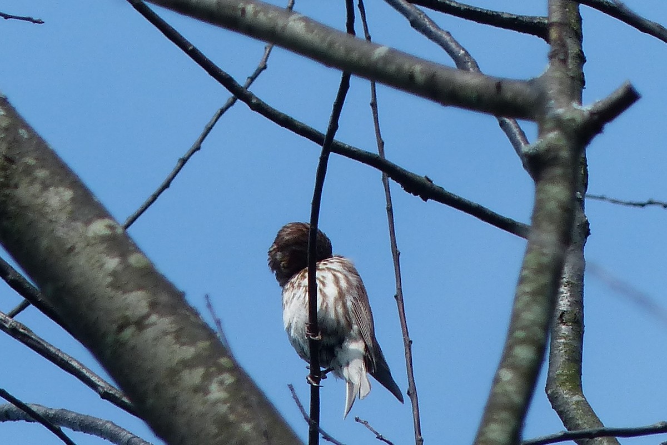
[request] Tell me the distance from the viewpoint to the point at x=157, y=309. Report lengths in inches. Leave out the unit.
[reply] 17.7
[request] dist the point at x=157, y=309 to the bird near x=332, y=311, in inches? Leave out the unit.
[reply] 16.7
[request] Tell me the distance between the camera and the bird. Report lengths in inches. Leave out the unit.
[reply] 34.2
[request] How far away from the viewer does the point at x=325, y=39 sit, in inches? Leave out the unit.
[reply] 17.8
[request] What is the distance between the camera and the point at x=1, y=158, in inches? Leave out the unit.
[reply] 18.2
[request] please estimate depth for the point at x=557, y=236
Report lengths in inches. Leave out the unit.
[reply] 16.5
